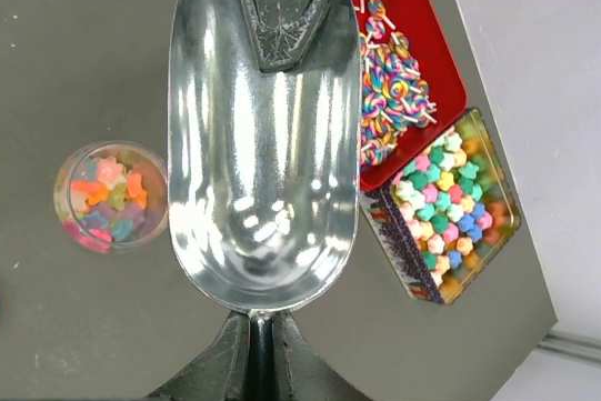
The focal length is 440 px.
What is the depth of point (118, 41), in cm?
36.1
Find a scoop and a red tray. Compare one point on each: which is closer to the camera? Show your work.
Scoop: pixel (264, 143), depth ≈ 12.8 cm
Red tray: pixel (410, 10), depth ≈ 46.5 cm
Depths: 12.8 < 46.5
Closer: scoop
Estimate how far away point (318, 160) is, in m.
0.132
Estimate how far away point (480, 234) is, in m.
0.566
